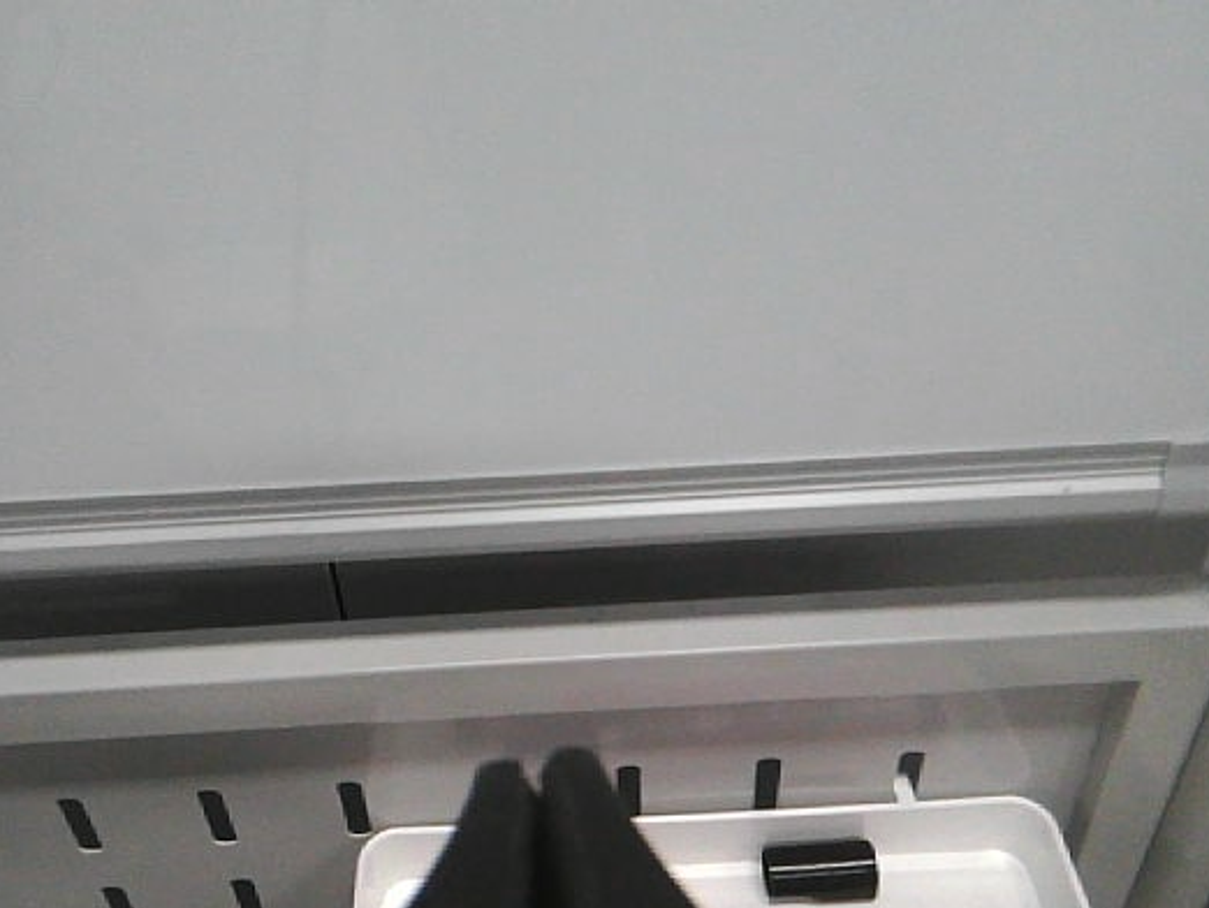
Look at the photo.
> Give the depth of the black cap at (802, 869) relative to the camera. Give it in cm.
32.7 centimetres.
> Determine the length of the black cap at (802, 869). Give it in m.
0.032 metres.
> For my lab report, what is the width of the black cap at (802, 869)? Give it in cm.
1.8 centimetres.
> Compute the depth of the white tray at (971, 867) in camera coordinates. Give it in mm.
326 millimetres.
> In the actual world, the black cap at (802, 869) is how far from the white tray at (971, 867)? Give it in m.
0.048 metres.
